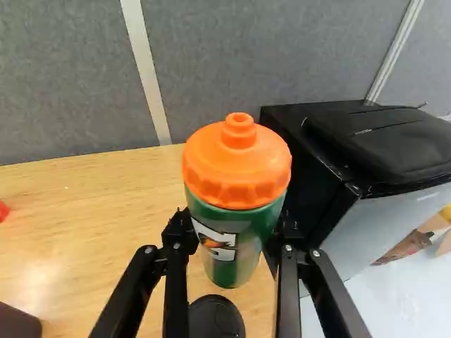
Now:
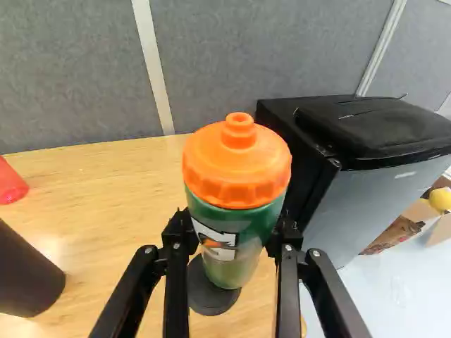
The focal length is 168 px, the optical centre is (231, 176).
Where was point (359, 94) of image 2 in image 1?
[369, 99]
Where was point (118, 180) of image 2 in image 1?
[106, 201]
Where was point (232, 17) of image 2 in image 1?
[234, 16]
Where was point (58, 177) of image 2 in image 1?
[41, 197]
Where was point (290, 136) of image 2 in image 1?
[298, 150]
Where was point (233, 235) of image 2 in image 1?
moved
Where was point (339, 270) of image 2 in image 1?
[344, 283]
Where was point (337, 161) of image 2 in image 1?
[356, 187]
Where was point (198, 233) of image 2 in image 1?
on the gripper
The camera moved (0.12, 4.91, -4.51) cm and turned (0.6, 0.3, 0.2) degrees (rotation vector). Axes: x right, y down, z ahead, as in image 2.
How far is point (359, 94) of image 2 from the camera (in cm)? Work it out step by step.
In image 1: (369, 99)
Lens distortion: small
With the camera's turn undone = (369, 99) rotated by (-0.6, -0.3, -0.2) degrees = (367, 101)
Parallax in x = 367 − 359 = 8 px, too small to triangulate
Depth by eye ≈ 70.8 cm
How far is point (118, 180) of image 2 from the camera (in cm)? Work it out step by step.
In image 1: (106, 201)
Lens distortion: small
With the camera's turn undone = (106, 201) rotated by (-0.6, -0.3, -0.2) degrees = (105, 203)
Parallax in y = 203 − 180 = 23 px
Pixels from centre = 203 − 176 = 27 px
Depth = (focal length × move down − pixels from centre × move ahead) ÷ parallax = (168 × 4.91 − 27 × (-4.51)) ÷ 23 = (824.88 − (-121.77)) ÷ 23 = 946.65 ÷ 23 = 41.2 cm
